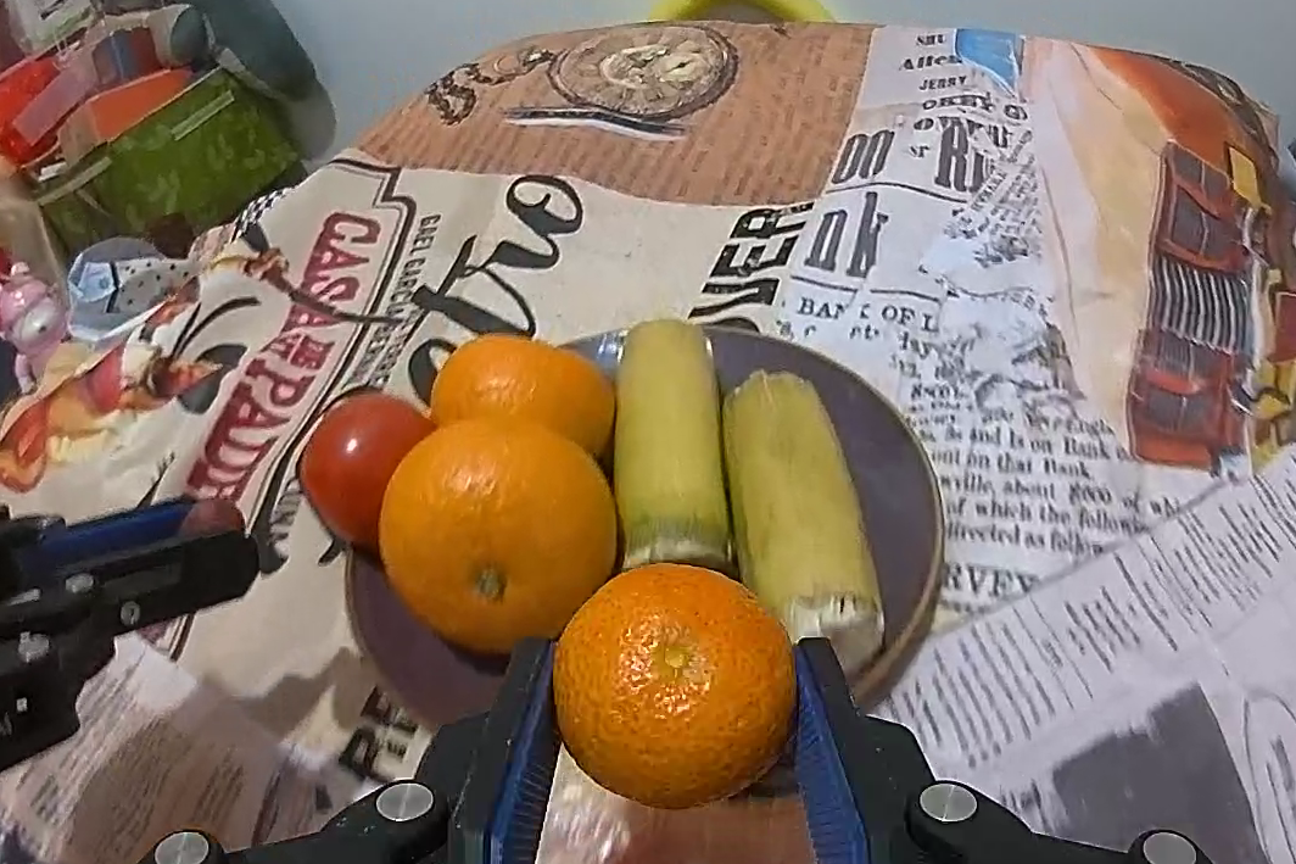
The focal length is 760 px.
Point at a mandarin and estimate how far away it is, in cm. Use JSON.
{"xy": [490, 378], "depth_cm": 23.3}
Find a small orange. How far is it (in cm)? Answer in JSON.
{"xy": [672, 669], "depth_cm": 9.8}
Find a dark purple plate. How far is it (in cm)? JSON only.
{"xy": [429, 674], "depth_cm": 20.9}
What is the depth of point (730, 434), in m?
0.240
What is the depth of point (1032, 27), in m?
0.951
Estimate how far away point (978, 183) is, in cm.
34.7
